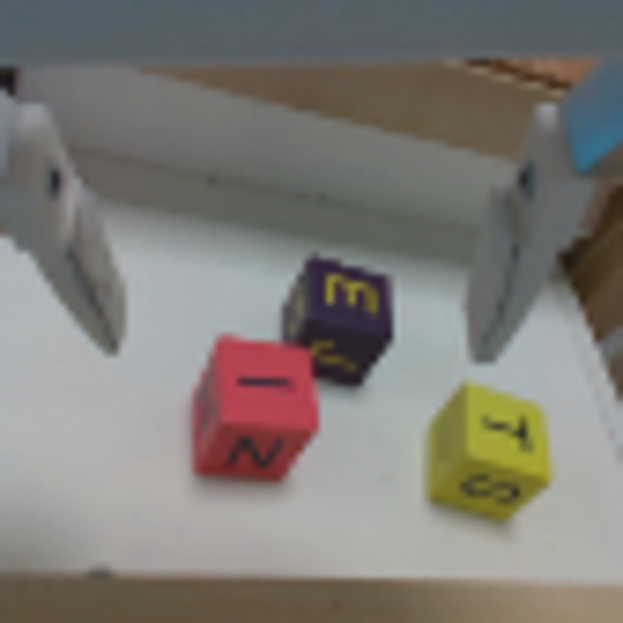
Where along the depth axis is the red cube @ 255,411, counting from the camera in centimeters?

25.2 cm

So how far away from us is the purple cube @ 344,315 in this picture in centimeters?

29.7 cm

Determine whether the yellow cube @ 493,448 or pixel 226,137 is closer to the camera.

The yellow cube @ 493,448

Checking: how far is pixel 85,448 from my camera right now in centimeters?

26.5 cm

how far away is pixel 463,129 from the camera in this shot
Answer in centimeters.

32.4 cm

